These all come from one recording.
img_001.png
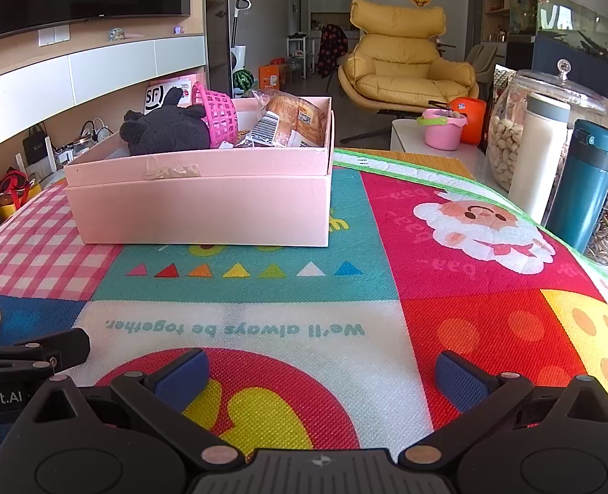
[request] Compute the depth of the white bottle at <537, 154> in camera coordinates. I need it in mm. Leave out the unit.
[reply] 394
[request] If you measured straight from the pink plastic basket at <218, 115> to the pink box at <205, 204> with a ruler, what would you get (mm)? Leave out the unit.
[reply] 95
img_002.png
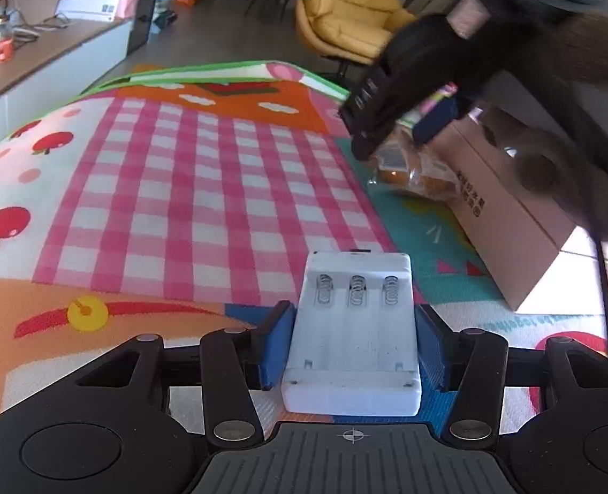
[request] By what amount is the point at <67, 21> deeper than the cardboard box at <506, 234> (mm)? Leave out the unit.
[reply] 1061
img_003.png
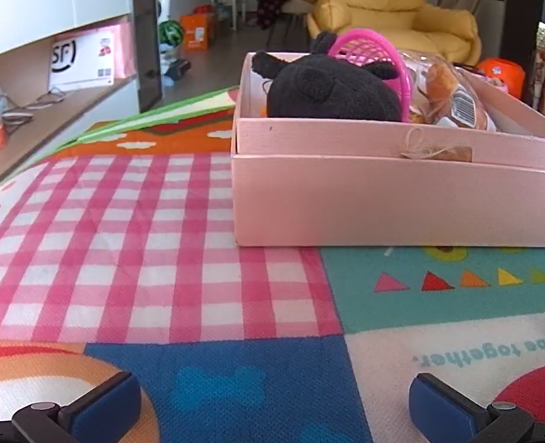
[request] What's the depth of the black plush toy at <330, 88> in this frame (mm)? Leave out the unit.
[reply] 237
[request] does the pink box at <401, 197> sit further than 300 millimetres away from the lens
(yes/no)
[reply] No.
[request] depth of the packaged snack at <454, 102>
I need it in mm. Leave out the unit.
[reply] 267
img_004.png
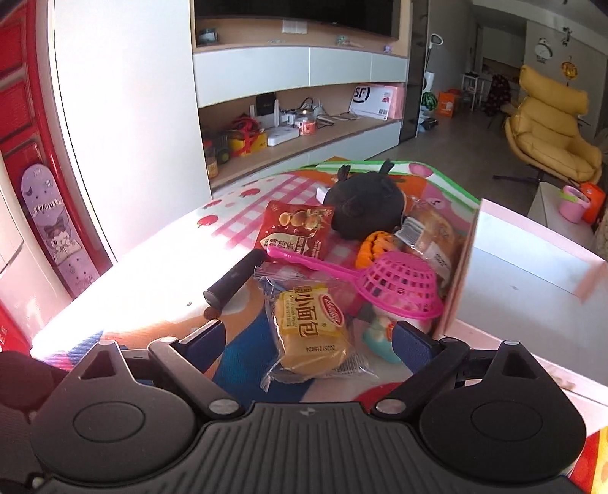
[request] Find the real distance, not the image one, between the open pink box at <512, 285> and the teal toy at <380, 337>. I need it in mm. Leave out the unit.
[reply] 200
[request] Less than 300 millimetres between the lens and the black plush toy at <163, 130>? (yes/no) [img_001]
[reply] Yes.
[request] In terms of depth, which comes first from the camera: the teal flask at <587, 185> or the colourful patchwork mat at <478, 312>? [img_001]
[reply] colourful patchwork mat
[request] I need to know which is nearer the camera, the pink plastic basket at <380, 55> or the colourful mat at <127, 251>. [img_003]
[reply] colourful mat
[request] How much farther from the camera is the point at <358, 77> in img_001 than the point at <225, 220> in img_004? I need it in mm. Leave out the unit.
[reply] 1250
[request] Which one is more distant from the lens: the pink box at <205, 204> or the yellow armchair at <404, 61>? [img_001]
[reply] yellow armchair
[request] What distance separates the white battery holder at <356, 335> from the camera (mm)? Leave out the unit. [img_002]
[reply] 127
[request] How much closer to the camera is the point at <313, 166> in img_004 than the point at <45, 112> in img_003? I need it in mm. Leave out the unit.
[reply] 973
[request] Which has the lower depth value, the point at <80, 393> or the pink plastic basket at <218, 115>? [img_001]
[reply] point at <80, 393>
